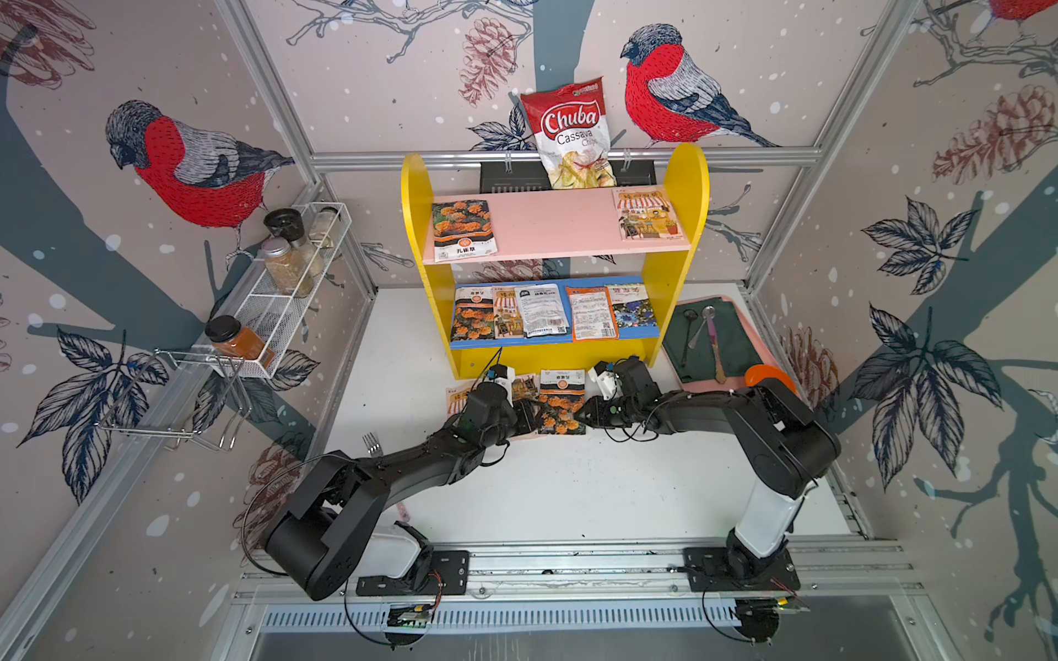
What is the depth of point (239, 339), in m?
0.612
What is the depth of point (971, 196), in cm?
63.0
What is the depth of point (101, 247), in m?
0.534
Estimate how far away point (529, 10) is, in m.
0.762
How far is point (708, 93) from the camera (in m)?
0.875
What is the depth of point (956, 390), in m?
0.663
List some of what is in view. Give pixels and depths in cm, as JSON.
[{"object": "orange bordered seed bag", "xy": [590, 309], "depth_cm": 98.1}, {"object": "marigold seed bag", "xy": [463, 228], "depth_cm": 77.2}, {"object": "black lid spice jar", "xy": [282, 221], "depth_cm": 74.8}, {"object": "tan spice jar", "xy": [285, 269], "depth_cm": 72.9}, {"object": "black spoon", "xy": [690, 315], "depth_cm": 114.2}, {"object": "white wire spice rack", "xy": [256, 340], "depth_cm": 65.4}]
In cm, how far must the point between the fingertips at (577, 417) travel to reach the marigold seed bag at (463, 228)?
49.9
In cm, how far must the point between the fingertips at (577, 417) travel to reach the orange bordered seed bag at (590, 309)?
26.0
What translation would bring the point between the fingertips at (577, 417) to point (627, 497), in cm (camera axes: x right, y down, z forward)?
9.7, 14.3, -9.8
